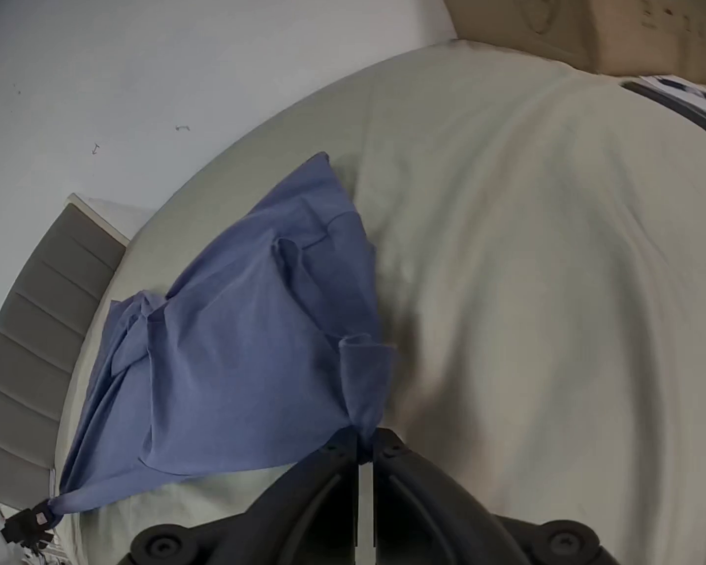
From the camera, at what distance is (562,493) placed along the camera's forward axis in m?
0.070

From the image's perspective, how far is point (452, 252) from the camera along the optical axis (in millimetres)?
163

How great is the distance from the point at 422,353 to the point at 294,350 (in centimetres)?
7.0

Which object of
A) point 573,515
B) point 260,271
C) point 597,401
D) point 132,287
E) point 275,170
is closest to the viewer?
point 573,515

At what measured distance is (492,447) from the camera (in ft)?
0.314

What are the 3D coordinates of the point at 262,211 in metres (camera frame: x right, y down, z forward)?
(-0.088, -0.070, 0.260)

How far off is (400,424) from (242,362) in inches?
4.13

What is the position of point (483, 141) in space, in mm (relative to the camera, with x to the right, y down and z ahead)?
(115, -130, 217)

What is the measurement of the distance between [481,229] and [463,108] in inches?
8.41

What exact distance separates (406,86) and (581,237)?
0.414 m

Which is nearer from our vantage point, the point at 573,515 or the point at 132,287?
the point at 573,515

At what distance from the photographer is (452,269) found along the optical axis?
6.12 inches

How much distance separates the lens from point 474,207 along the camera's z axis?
17.5 centimetres

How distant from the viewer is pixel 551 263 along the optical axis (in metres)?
0.130

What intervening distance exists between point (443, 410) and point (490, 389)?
0.024 m

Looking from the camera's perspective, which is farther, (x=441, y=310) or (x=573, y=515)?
(x=441, y=310)

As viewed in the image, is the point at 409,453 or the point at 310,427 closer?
the point at 409,453

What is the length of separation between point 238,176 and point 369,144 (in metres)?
0.316

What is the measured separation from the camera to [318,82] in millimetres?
734

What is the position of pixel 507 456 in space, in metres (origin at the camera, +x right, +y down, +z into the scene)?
(0.065, 0.072, 0.090)

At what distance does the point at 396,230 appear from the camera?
0.197m

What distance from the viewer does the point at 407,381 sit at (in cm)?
13.1

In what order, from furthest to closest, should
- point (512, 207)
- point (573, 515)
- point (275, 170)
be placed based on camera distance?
point (275, 170), point (512, 207), point (573, 515)
